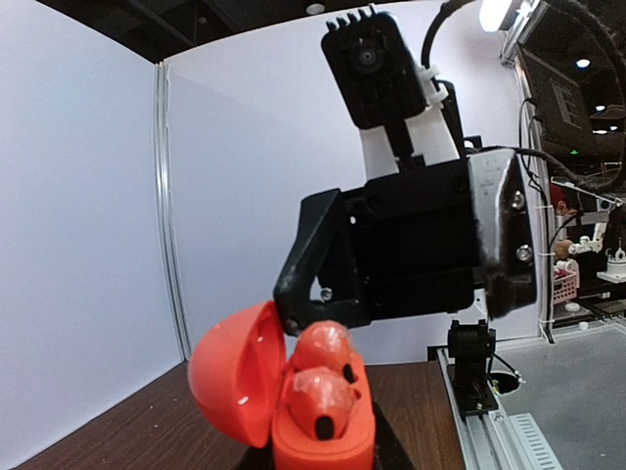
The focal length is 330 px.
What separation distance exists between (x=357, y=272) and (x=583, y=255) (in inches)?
51.21

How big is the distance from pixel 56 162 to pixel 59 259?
0.21 metres

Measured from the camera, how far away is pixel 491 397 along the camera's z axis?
48.7 cm

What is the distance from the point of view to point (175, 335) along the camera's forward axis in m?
0.90

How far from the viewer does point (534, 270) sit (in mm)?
112

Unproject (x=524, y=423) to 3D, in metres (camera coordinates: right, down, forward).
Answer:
(0.318, 0.278, 0.396)

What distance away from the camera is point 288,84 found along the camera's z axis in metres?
0.81

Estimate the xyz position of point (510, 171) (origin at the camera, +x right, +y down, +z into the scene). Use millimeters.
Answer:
(65, -25, 100)

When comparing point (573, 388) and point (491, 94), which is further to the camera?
point (491, 94)

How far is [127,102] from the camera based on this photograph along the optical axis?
759 millimetres

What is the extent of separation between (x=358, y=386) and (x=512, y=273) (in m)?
0.08

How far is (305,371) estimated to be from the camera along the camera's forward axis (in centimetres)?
7.2

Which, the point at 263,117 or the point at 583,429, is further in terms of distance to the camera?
the point at 263,117

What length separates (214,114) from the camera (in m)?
0.86

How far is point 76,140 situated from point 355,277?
0.78 m

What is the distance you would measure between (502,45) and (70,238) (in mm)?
1145

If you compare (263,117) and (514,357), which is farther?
(263,117)

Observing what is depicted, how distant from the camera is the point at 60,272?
54.0 cm

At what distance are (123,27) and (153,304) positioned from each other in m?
2.79

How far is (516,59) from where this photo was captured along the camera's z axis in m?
0.63

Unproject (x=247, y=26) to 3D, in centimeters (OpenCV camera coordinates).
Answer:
(-74.1, -218.9, 275.7)

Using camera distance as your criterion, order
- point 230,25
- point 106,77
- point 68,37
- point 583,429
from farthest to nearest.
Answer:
point 230,25
point 106,77
point 68,37
point 583,429

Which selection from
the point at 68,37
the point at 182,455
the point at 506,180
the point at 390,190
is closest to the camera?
the point at 506,180
